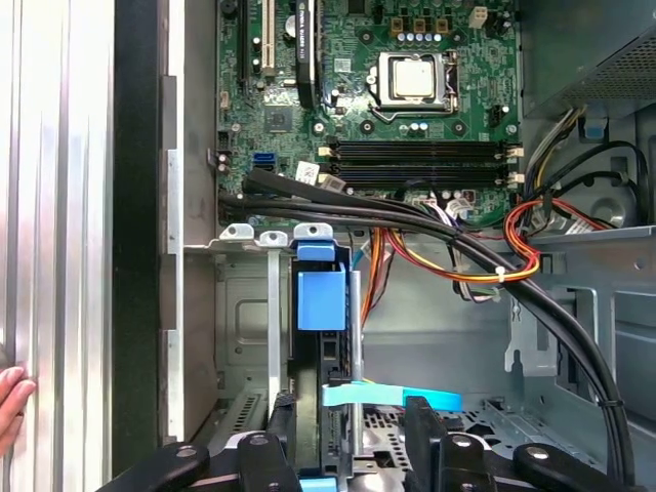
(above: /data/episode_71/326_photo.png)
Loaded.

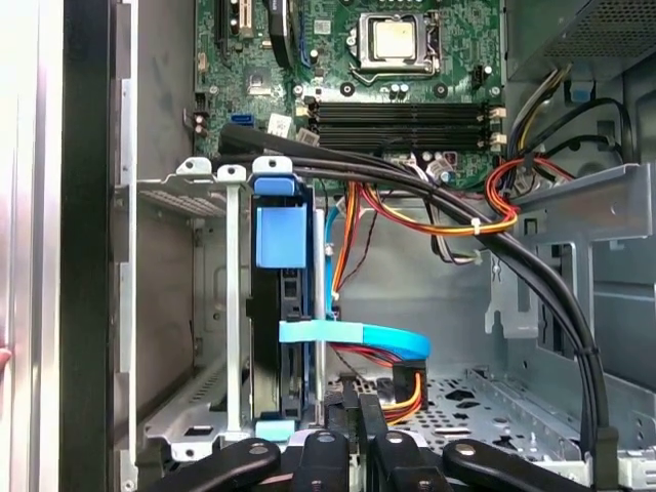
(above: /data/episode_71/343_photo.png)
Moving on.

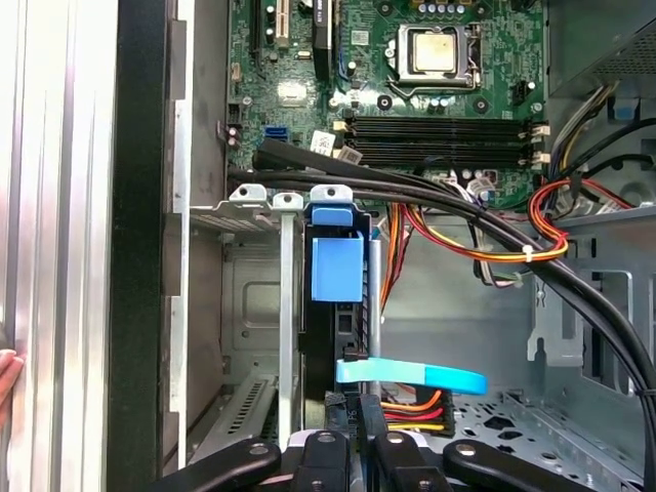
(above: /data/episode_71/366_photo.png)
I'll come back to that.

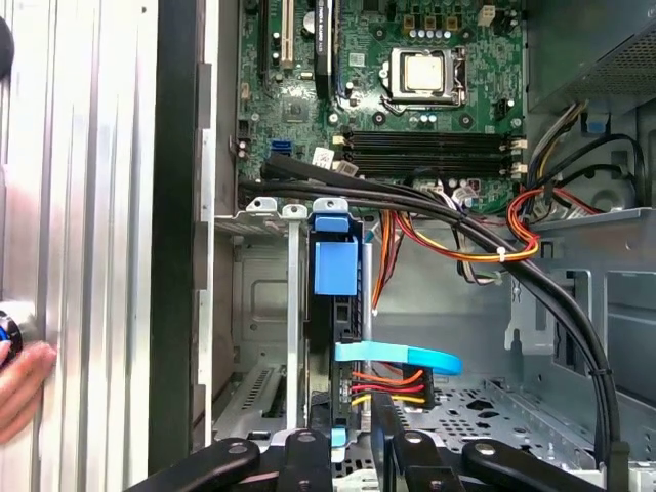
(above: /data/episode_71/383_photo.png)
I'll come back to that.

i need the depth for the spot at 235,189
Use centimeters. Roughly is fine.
34 cm
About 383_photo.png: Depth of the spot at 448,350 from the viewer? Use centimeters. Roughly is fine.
36 cm
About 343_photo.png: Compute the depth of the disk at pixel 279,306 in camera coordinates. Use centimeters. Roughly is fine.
18 cm
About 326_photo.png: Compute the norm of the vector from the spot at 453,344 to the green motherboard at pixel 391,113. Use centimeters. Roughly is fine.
20 cm
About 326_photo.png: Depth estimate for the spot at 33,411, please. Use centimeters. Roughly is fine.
33 cm
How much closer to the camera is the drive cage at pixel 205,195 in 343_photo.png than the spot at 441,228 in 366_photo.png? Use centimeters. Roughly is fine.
11 cm
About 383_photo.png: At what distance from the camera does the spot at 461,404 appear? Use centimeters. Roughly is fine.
31 cm
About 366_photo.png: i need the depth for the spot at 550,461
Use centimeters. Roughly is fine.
22 cm
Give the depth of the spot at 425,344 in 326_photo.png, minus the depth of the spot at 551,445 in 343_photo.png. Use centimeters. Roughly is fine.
14 cm
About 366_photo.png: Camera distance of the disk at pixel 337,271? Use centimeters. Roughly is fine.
17 cm
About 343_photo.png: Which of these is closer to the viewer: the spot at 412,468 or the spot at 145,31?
the spot at 412,468
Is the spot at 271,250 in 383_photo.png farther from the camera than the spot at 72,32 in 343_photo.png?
yes
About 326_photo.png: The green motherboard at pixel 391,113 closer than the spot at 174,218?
no
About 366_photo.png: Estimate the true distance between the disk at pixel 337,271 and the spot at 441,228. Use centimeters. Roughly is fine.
18 cm
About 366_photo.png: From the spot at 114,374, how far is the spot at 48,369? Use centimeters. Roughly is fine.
23 cm
